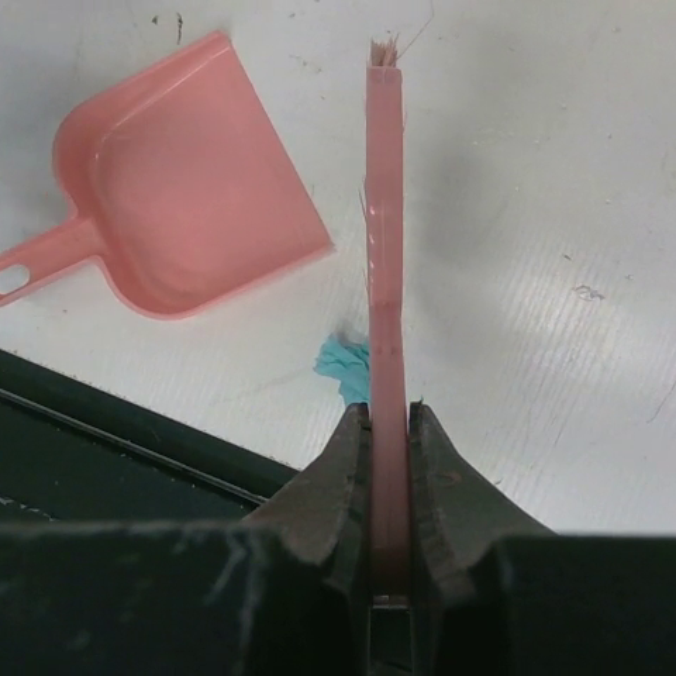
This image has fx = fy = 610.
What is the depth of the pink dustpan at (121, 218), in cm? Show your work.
Actual size ≈ 13.9 cm
Endpoints: (69, 115), (172, 317)
Size in pixels = sqrt((172 - 69)^2 + (317 - 115)^2) = 227 px
Depth = focal length * actual size / size in pixels = 610 * 13.9 / 227 = 37.4 cm
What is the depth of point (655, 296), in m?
0.345
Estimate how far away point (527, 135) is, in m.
0.344
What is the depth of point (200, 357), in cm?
38.6
